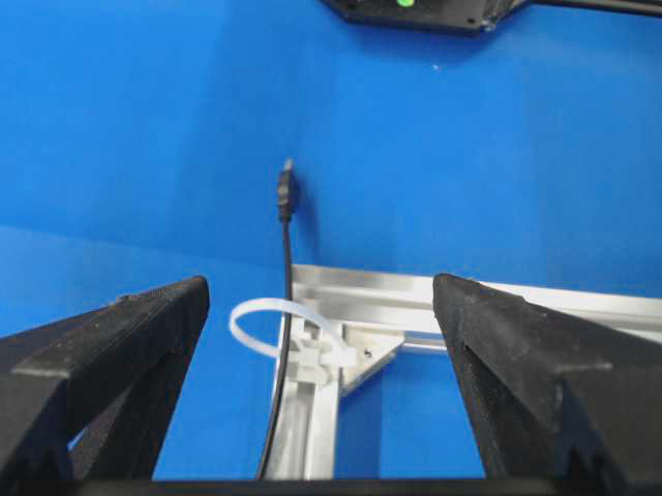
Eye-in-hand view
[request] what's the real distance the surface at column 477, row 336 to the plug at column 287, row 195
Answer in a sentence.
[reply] Between the surface at column 477, row 336 and the plug at column 287, row 195, the distance is 0.232m.
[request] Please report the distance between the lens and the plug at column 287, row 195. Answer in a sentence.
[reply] The distance from the camera to the plug at column 287, row 195 is 0.345m.
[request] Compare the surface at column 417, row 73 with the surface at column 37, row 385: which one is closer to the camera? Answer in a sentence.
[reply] Checking the surface at column 417, row 73 against the surface at column 37, row 385, the one with less depth is the surface at column 37, row 385.
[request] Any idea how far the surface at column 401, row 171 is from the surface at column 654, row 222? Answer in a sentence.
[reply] The distance separating the surface at column 401, row 171 and the surface at column 654, row 222 is roughly 0.148m.
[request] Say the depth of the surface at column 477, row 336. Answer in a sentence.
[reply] Along the camera's viewing axis, the surface at column 477, row 336 is 0.123m out.
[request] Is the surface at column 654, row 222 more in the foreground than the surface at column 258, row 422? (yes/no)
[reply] No.
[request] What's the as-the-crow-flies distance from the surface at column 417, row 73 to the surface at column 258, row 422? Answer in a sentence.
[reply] In the real scene, the surface at column 417, row 73 and the surface at column 258, row 422 are separated by 0.247m, point to point.
